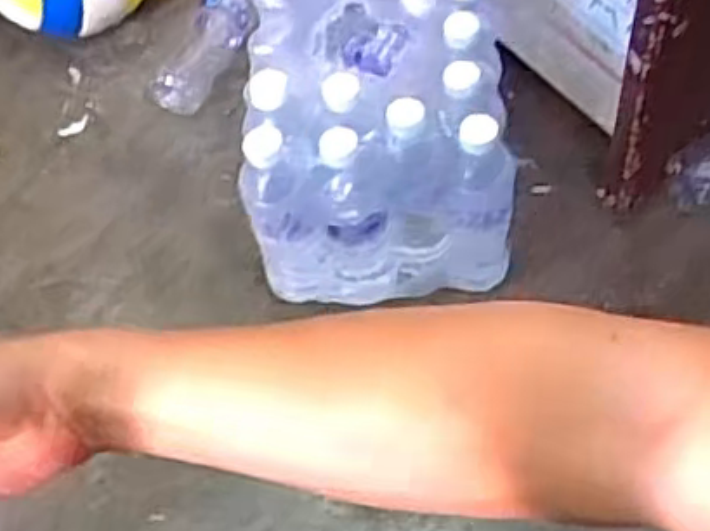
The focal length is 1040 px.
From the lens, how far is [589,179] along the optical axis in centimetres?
110.7

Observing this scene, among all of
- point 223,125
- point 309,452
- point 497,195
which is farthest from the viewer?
point 223,125

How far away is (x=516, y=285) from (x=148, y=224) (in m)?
0.388

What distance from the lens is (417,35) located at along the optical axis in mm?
971

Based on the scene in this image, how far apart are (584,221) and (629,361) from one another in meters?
0.710

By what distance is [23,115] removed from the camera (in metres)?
1.219

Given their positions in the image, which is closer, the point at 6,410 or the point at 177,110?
the point at 6,410

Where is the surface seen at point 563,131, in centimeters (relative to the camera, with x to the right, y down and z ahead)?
(22.8, -14.8, 112.7)

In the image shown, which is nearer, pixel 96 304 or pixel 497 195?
pixel 497 195

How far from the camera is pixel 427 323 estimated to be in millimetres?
430

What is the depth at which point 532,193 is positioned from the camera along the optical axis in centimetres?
109.3

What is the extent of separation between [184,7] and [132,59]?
11.2 cm

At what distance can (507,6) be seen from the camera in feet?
3.696

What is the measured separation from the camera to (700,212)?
1.023 metres

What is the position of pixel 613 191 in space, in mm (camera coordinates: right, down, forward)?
(255, -73, 1010)

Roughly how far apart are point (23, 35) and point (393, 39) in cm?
50.8

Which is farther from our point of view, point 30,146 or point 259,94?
point 30,146

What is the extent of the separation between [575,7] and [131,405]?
0.699 m

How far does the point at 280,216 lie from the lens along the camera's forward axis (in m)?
0.925

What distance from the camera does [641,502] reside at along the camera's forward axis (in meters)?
0.392

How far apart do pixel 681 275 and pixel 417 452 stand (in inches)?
27.10

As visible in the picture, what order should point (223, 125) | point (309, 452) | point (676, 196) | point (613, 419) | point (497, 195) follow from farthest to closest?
1. point (223, 125)
2. point (676, 196)
3. point (497, 195)
4. point (309, 452)
5. point (613, 419)

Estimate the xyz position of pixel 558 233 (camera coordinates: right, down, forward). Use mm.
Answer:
(211, -33, 1071)
